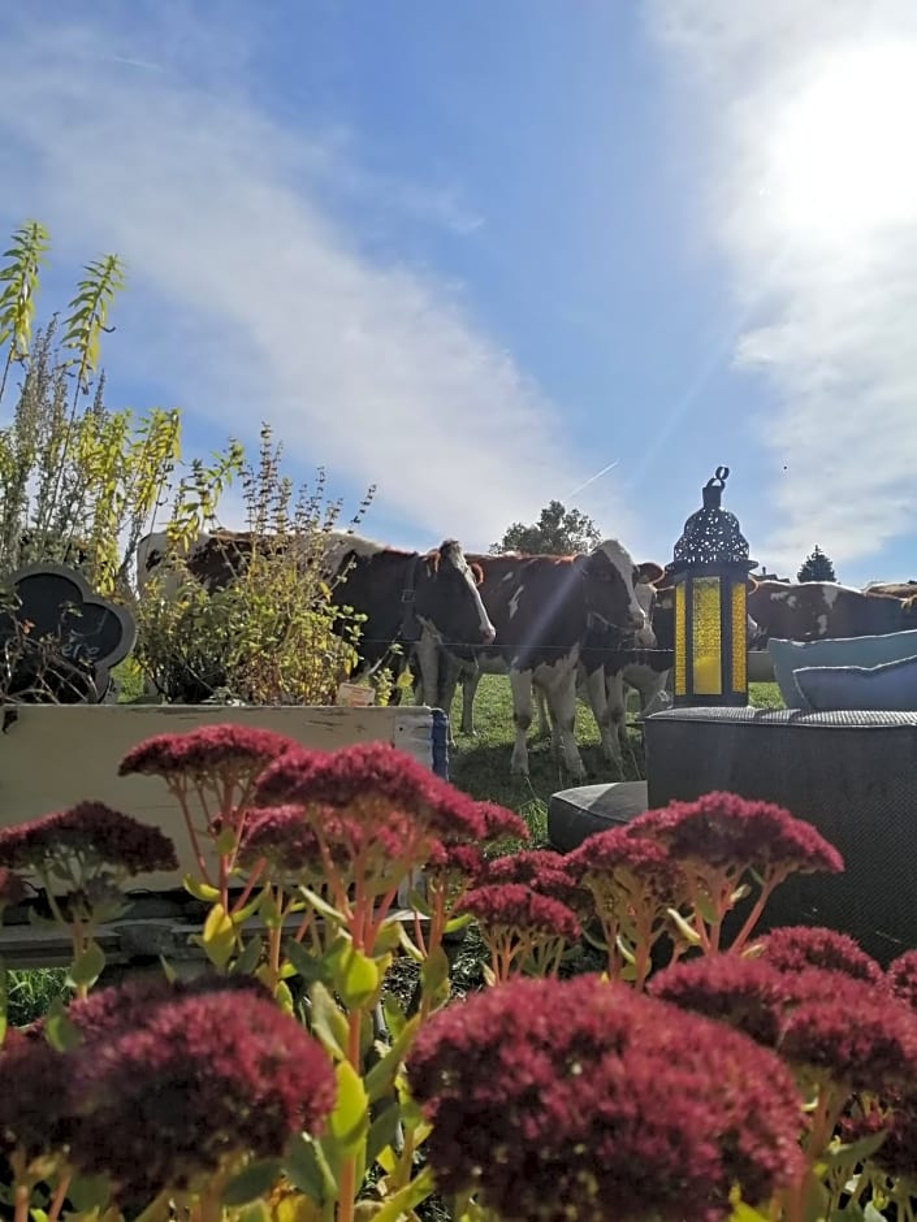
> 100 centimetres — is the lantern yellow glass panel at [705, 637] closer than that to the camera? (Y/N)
N
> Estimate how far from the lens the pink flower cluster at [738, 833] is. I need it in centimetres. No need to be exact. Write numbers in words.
Sixty-seven centimetres
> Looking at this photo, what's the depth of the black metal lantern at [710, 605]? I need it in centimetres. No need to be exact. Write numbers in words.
One hundred sixty-two centimetres
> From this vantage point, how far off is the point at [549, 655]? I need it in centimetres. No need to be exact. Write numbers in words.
Two hundred sixteen centimetres
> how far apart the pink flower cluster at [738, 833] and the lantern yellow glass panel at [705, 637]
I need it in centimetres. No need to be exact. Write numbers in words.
Ninety-five centimetres
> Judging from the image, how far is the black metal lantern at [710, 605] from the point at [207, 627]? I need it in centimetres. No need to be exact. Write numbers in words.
Eighty centimetres
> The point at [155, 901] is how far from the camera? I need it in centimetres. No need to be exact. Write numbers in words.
Eighty-four centimetres
